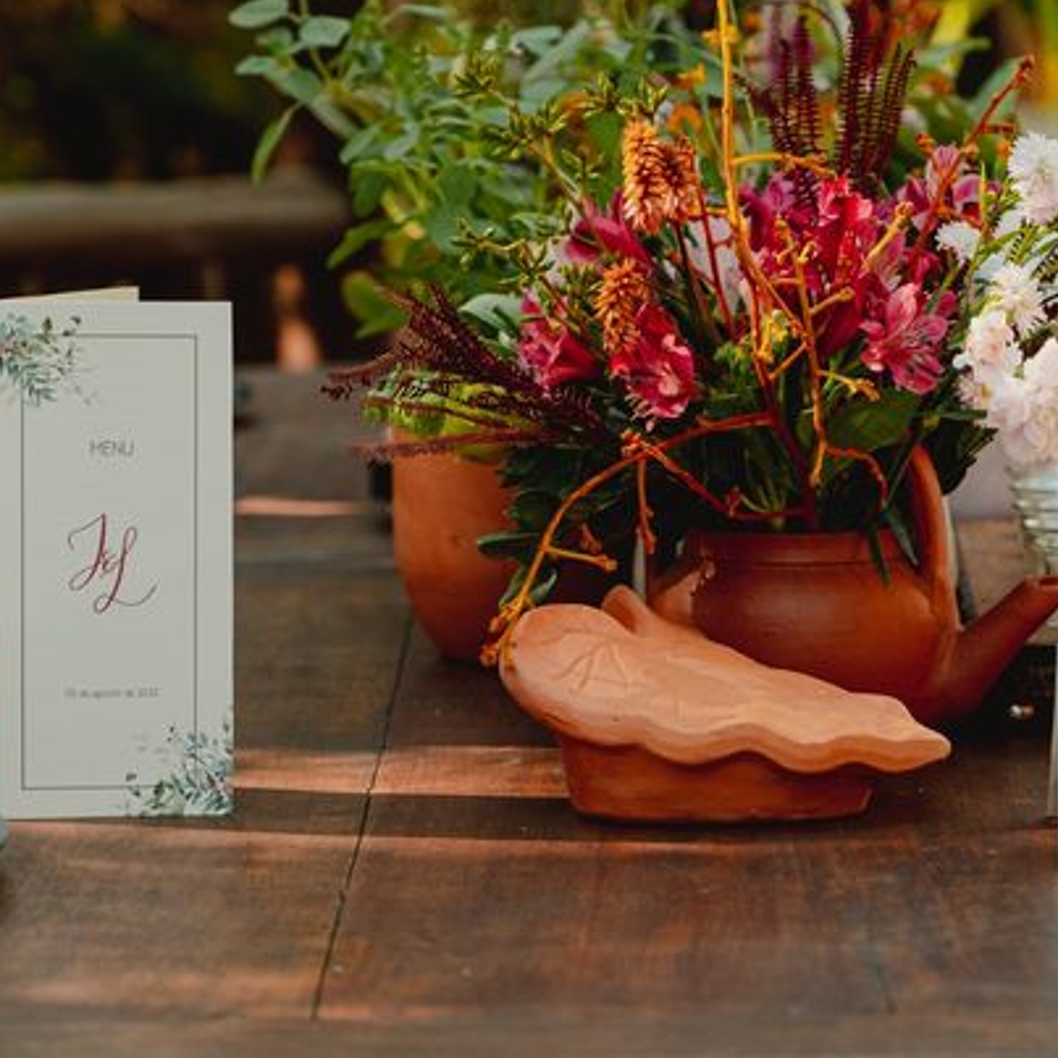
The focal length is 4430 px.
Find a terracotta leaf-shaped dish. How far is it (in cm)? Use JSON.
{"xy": [697, 723], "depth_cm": 194.8}
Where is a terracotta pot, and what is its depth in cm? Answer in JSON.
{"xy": [859, 607], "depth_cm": 203.8}
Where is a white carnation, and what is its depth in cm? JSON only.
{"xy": [1051, 402], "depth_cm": 195.1}
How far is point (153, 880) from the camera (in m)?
1.88
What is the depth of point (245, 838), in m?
1.95
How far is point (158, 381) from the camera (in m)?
1.96
